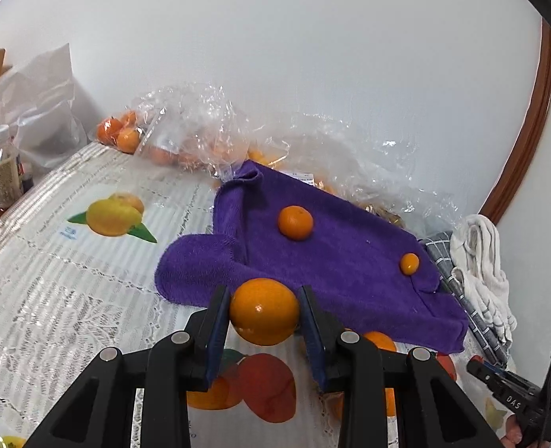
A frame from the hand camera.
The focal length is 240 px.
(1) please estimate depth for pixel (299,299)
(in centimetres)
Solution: 11.2 centimetres
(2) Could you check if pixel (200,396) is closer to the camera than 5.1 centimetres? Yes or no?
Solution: no
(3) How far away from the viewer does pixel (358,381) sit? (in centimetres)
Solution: 5.6 centimetres
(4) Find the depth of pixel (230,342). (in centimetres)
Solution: 15.2 centimetres
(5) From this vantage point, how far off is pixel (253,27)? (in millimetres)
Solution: 317 millimetres
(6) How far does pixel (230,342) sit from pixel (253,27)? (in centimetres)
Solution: 45.1 centimetres
